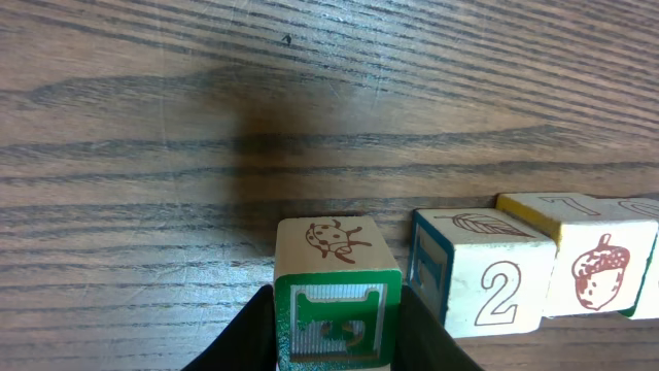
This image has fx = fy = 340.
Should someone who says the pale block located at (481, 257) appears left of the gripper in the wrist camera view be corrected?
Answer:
yes
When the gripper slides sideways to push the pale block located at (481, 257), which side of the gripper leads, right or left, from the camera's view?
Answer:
right
